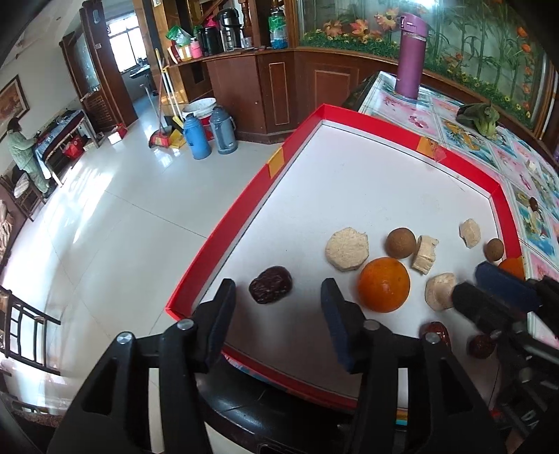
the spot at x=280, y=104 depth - 131.1 centimetres
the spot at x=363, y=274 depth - 11.1 centimetres
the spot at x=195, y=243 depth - 107.8 centimetres
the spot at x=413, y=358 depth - 5.6 centimetres
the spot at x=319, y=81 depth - 111.6 centimetres
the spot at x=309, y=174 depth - 18.7 centimetres
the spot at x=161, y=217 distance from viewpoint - 120.7 centimetres
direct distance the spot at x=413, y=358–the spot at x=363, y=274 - 5.9 centimetres
